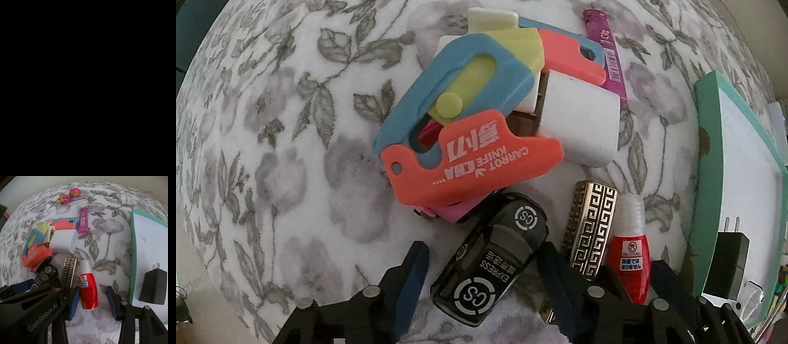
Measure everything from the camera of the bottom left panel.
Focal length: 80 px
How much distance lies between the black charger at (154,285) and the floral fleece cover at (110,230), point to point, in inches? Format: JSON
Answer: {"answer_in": 5.1}
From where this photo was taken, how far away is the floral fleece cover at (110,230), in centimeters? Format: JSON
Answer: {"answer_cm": 15.0}
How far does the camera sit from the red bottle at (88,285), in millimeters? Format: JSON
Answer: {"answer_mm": 105}
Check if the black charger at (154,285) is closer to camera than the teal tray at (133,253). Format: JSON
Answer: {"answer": true}
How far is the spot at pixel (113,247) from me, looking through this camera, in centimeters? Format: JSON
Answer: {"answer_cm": 13.8}
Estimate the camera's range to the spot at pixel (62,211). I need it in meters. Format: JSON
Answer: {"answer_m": 0.197}
